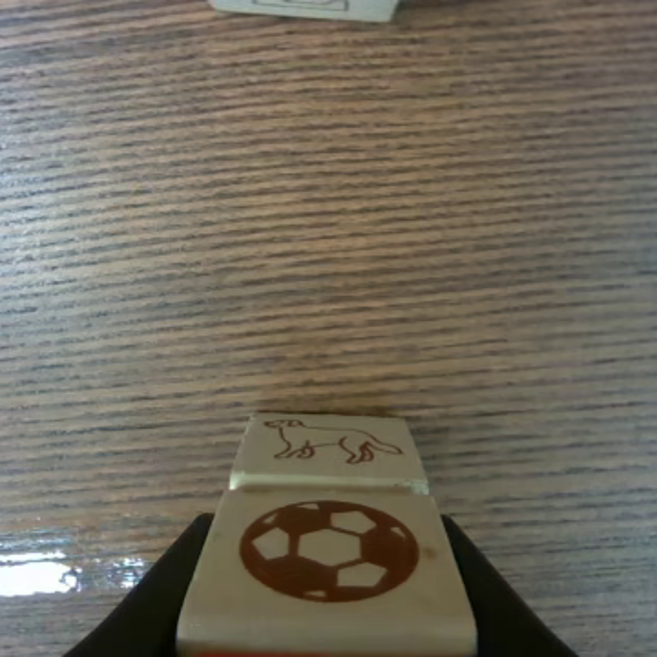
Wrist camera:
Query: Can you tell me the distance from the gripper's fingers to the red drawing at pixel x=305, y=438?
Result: 0.020 metres
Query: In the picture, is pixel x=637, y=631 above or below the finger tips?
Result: below
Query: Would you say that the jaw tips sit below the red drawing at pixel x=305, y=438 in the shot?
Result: yes
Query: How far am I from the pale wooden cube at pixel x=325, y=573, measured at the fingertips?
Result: 0.023 metres
